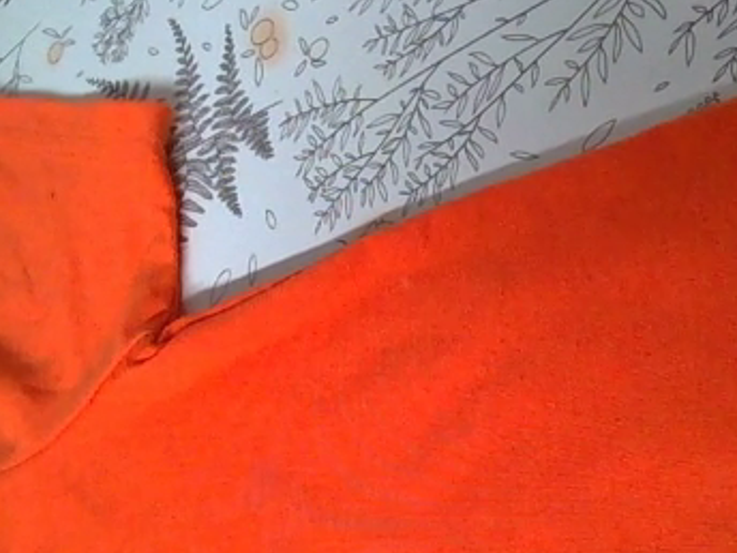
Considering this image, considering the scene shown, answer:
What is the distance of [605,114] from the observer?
18.4 centimetres

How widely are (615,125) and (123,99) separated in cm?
16.0

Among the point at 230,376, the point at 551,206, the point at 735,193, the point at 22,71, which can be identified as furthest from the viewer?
the point at 22,71

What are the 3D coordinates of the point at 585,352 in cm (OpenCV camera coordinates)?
(4.7, 1.6, 17.6)

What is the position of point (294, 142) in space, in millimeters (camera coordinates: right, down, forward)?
(-20, -37, 238)

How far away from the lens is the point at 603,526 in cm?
16.8

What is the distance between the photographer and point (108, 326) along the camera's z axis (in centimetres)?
26.7

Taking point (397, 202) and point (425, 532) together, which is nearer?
point (425, 532)

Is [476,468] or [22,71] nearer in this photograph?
[476,468]

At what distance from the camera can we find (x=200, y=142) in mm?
262

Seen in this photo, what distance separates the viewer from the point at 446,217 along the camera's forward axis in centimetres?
19.9

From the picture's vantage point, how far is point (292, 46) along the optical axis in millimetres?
244

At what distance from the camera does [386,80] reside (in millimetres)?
222

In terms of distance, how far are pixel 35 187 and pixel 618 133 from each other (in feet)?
0.698

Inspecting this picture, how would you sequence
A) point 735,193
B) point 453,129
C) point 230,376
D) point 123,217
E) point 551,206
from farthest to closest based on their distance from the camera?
point 123,217
point 230,376
point 453,129
point 551,206
point 735,193

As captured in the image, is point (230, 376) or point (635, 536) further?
point (230, 376)

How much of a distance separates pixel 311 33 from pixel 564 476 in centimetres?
14.2

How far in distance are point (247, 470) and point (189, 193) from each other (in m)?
0.088

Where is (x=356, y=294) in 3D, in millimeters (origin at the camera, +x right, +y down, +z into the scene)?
(-3, 5, 214)

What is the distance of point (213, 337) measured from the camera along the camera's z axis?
0.749ft

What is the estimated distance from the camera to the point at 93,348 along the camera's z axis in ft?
0.895

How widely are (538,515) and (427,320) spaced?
0.053 m

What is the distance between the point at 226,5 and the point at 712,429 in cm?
19.0
